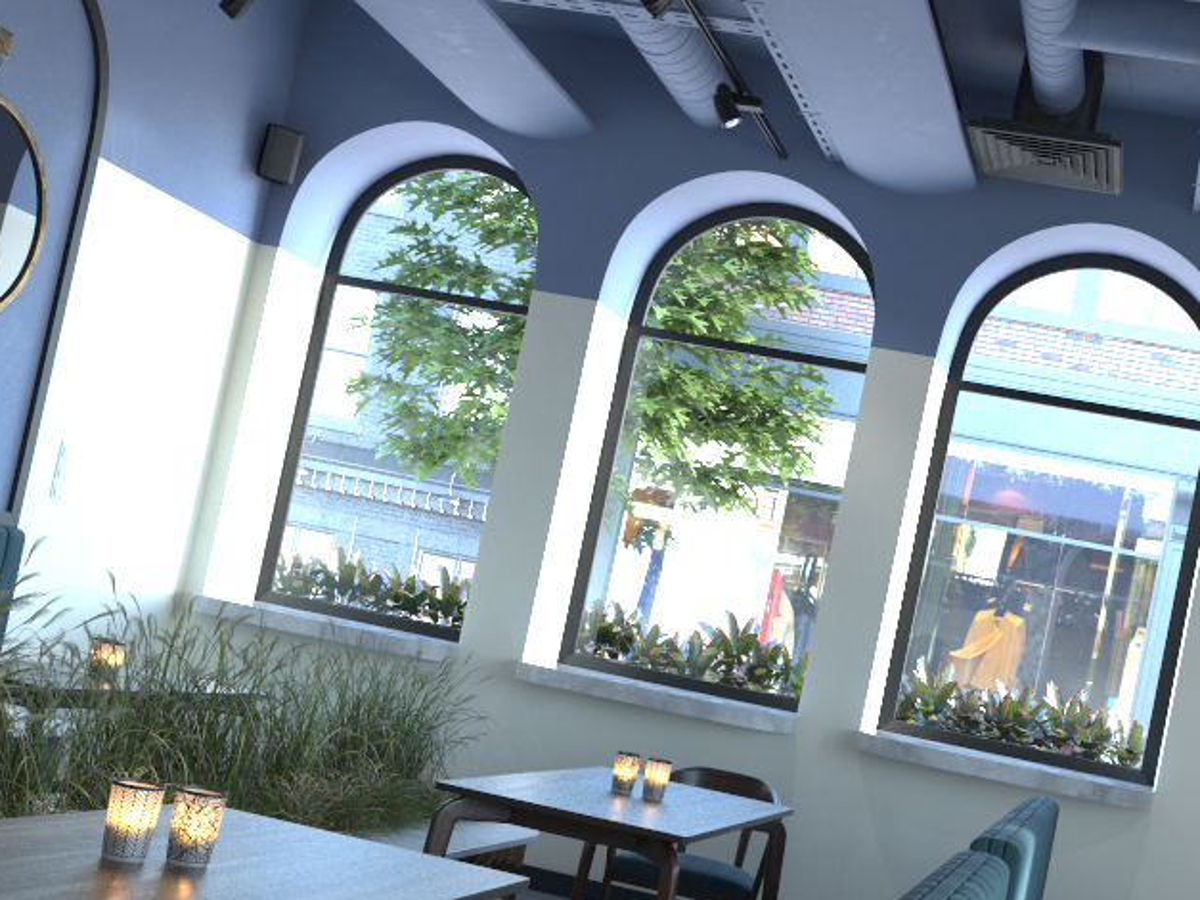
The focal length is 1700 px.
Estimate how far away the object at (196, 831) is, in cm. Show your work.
Edges: (203, 787), (188, 867)
True span ≈ 12.9 cm
Span in pixels = √((203 - 188)² + (867 - 787)²) = 81 px
Distance from the camera = focal length · true span / span in pixels = 1700 · 12.9 / 81 = 270.7 cm
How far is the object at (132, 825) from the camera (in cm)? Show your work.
Edges: (138, 780), (126, 862)
True span ≈ 12.9 cm
Span in pixels = √((138 - 126)² + (862 - 780)²) = 83 px
Distance from the camera = focal length · true span / span in pixels = 1700 · 12.9 / 83 = 264.2 cm
